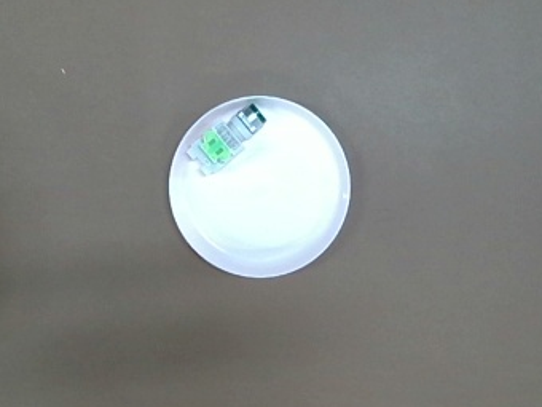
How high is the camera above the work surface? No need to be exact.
648 millimetres
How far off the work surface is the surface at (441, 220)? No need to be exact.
0 millimetres
